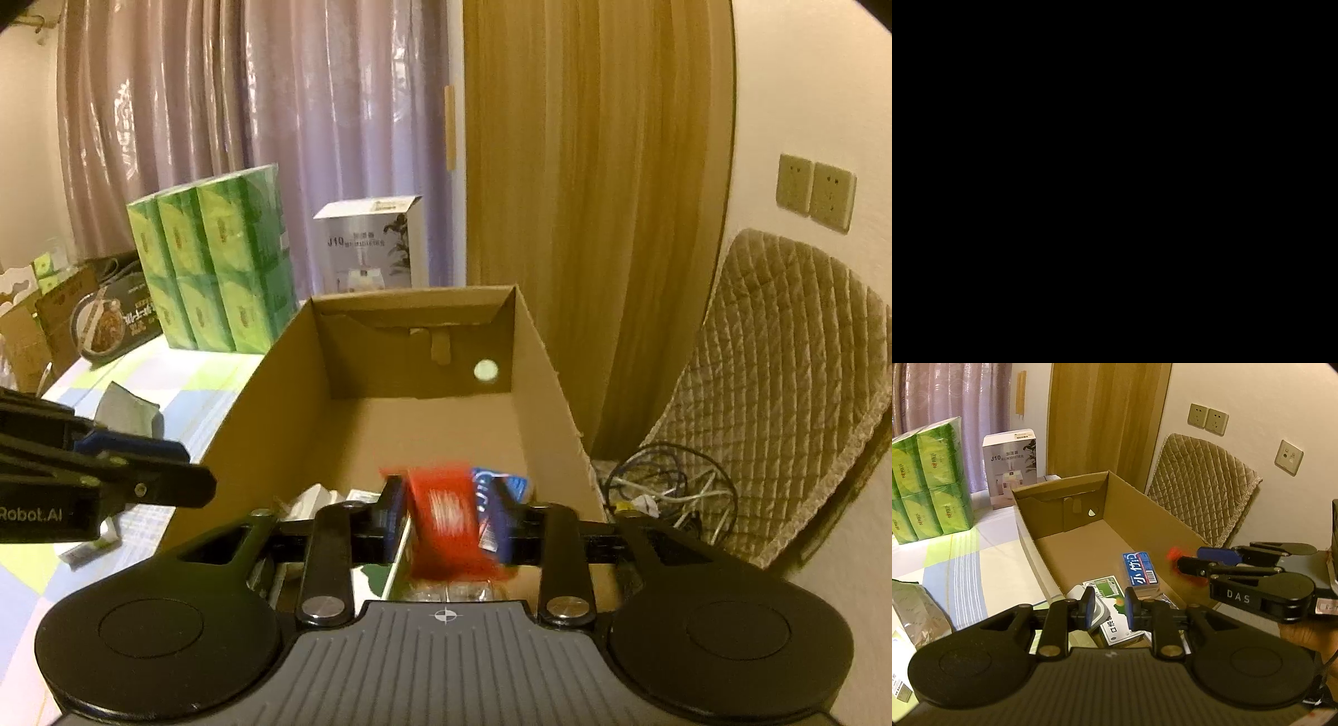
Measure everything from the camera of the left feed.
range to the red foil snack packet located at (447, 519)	129 mm
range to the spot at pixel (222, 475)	232 mm
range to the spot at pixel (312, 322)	408 mm
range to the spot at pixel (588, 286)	712 mm
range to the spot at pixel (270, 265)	515 mm
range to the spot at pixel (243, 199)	441 mm
